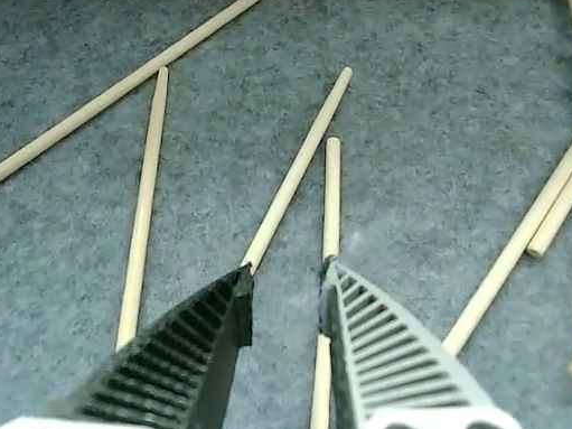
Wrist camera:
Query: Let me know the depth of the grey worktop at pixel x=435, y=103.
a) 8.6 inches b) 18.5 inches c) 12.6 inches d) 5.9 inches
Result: a
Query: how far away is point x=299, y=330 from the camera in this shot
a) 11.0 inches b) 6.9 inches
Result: b
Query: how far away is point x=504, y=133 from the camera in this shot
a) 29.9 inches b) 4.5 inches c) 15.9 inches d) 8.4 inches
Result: d
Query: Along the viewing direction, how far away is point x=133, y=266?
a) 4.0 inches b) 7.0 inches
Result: b
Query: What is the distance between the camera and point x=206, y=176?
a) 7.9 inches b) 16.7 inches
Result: a
